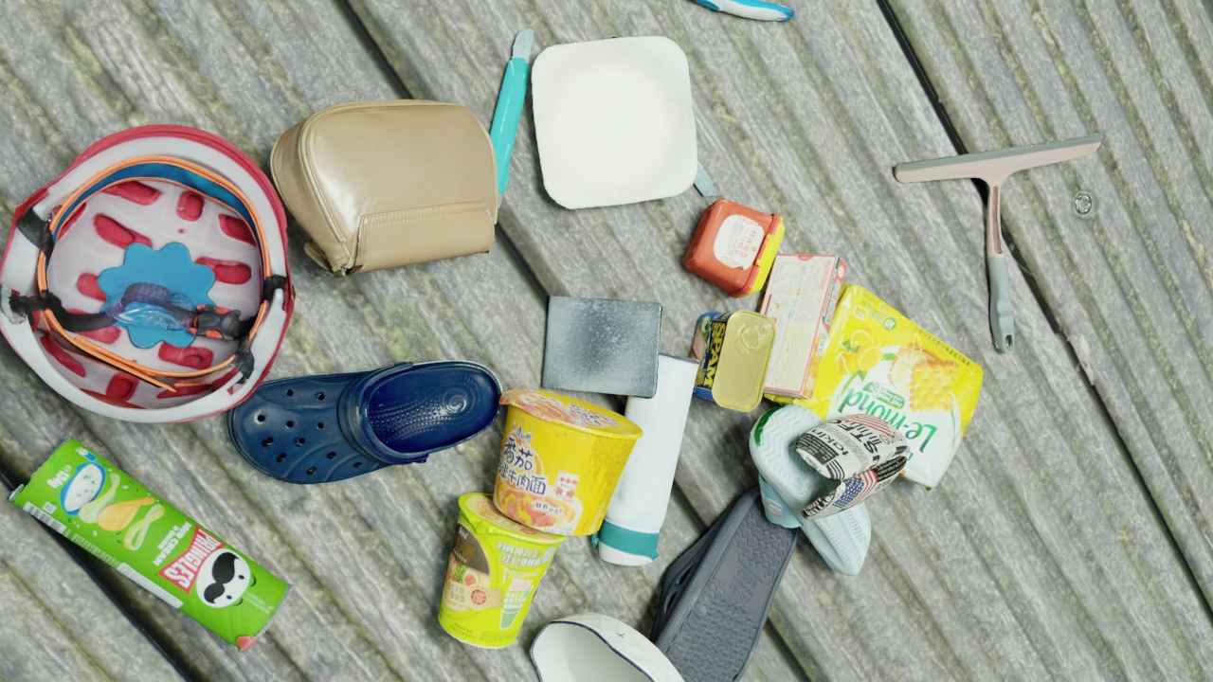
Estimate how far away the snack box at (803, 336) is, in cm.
93.3
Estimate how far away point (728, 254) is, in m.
0.878
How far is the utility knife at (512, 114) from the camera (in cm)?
87.1
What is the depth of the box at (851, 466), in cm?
88.6
